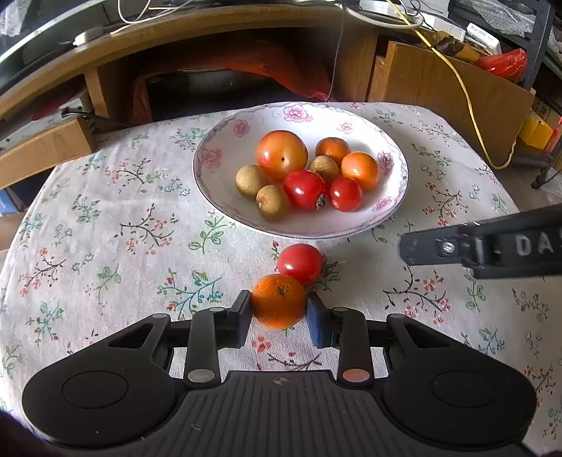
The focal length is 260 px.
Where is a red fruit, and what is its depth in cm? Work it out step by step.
Pixel: (307, 191)
Edge pixels: (283, 182), (327, 196)
Span in pixels = sqrt((327 - 283)^2 + (196 - 182)^2) = 46 px
Actual span ≈ 3.5 cm
Distance from the camera = focal length * actual span / span in pixels = 260 * 3.5 / 46 = 19.8 cm
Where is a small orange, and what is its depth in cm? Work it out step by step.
Pixel: (278, 300)
Edge pixels: (274, 329), (281, 274)
Span in pixels = sqrt((281 - 274)^2 + (329 - 274)^2) = 55 px
Actual span ≈ 3.1 cm
Distance from the camera = focal length * actual span / span in pixels = 260 * 3.1 / 55 = 14.7 cm
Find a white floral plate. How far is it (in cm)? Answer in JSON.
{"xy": [227, 148], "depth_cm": 24.0}
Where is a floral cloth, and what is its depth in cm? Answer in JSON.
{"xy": [119, 240], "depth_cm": 19.4}
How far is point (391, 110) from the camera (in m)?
0.319
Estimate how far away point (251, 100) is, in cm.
37.5
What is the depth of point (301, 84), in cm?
39.0
